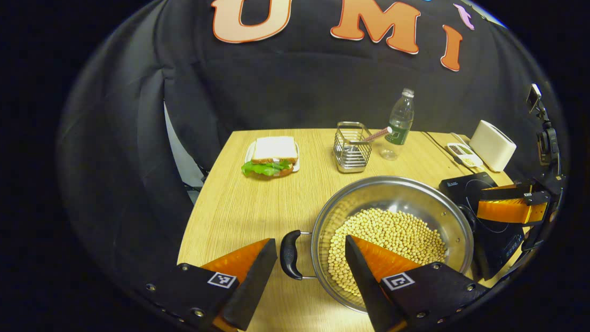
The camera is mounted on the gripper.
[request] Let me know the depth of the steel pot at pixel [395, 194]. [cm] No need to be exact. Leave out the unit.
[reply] 28
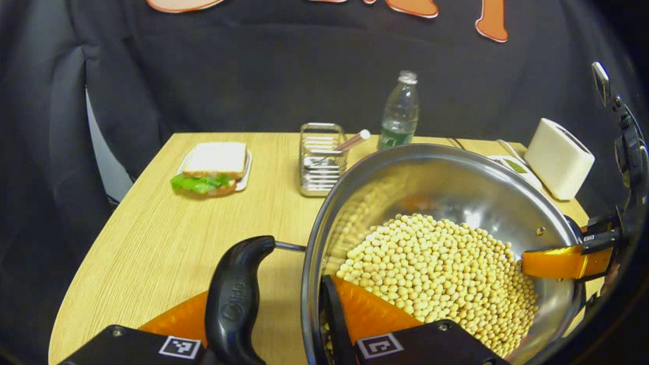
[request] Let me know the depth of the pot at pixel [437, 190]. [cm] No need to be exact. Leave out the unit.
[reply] 22
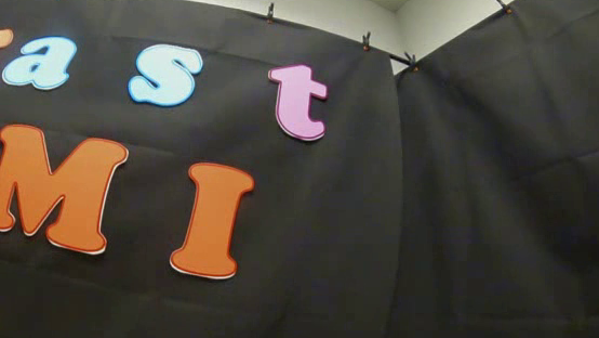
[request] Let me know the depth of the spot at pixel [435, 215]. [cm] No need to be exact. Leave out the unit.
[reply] 87
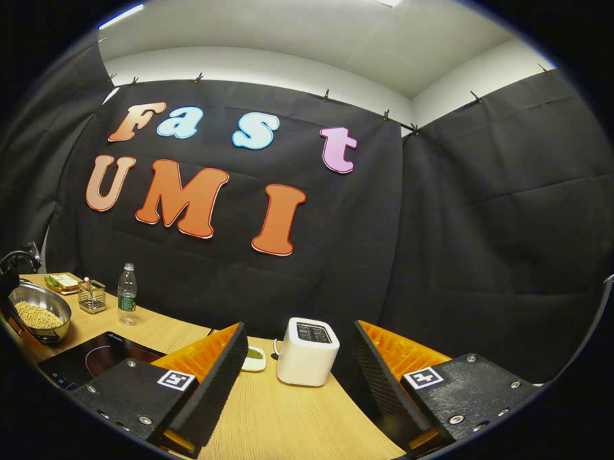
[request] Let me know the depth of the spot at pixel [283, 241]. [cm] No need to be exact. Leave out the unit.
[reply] 76
